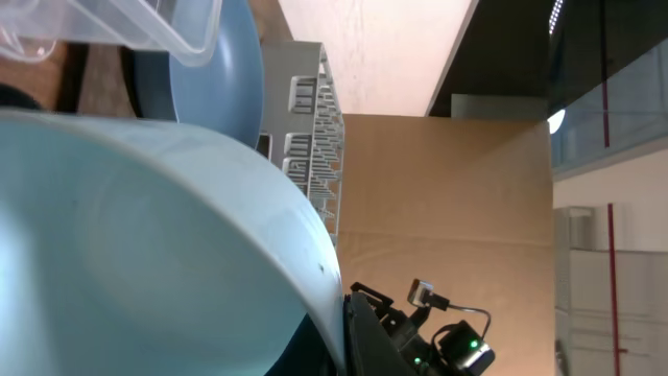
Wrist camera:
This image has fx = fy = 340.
Which sits in front relative to the camera, the spot at pixel column 431, row 65 or the spot at pixel column 480, row 207?
The spot at pixel column 431, row 65.
The spot at pixel column 431, row 65 from the spot at pixel column 602, row 253, distance?
119 inches.
Along the viewing direction, how far away is the spot at pixel column 602, row 253?
113 inches.
Along the viewing direction, how far away is the spot at pixel column 525, row 284?
42 inches.
What is the direct line distance between the spot at pixel column 21, row 331 and the spot at pixel column 525, row 284?
48 inches.
What distance is there between the spot at pixel column 532, row 181 and the spot at pixel column 480, row 207?
7 inches.
What is the depth value of the spot at pixel column 627, row 218?
109 inches.
